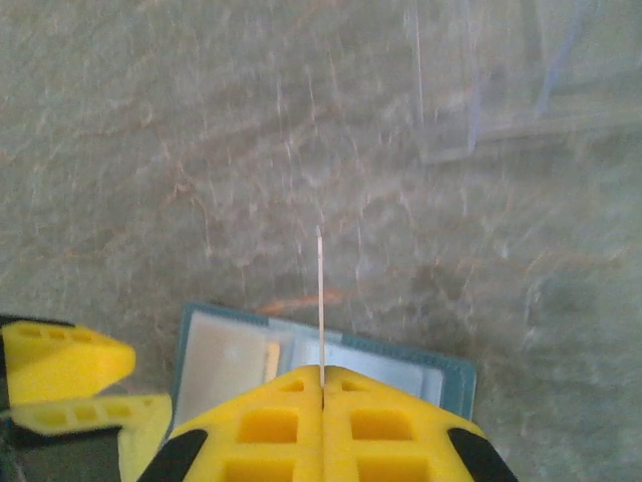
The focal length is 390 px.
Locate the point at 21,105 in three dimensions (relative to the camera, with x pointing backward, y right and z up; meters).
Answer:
(-0.386, -0.301, 0.131)

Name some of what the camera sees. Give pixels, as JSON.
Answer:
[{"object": "thin card", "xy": [320, 291]}]

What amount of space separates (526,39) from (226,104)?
16.7cm

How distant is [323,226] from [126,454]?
12.6 centimetres

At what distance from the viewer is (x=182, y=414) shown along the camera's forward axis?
20.8cm

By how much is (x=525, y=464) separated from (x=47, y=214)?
14.78 inches

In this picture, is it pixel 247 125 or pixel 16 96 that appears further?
pixel 16 96

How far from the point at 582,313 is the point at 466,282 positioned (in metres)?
0.041

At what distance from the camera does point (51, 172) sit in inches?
13.25

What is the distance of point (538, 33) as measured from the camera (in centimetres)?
16.0

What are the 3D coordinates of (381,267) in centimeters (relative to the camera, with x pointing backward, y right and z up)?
(-17.8, 2.6, -1.4)

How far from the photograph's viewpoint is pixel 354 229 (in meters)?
0.187

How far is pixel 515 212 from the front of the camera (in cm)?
15.4

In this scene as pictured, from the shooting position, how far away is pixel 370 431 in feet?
0.238

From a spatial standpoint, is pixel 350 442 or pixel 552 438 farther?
pixel 552 438

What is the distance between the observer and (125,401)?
0.541 ft

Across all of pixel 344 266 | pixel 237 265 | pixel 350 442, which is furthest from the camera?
pixel 237 265

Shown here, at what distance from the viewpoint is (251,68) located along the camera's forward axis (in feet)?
0.780
